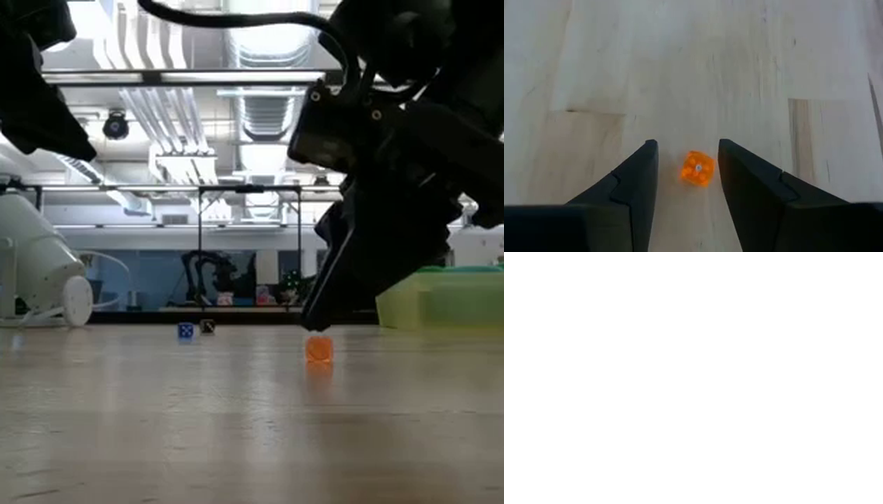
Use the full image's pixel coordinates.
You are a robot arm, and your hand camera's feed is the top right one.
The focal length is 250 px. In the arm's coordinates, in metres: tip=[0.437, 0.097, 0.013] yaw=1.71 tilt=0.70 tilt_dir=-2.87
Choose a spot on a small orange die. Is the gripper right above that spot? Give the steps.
Small orange die: pixel (696, 168)
Going straight down, the gripper lands at: (694, 158)
Gap right in the image ≈ 0.001 m
Gap up in the image ≈ -0.005 m
Image right, in the arm's axes = (cos(yaw), sin(yaw)) = (cos(1.71), sin(1.71)) = (-0.139, 0.990)
Image up, in the arm's axes = (-sin(yaw), cos(yaw)) = (-0.990, -0.139)
Move = gap right × image right + gap up × image up = 0.001 × (-0.139, 0.990) + (-0.005) × (-0.990, -0.139) = (0.005, 0.002) m
Goal = tip + move = (0.437, 0.097) + (0.005, 0.002) = (0.442, 0.099) m
Length of the move = √(0.005² + 0.002²) = 0.005 m
Lined up (within 0.02 m)? 0.005 < 0.02, so yes
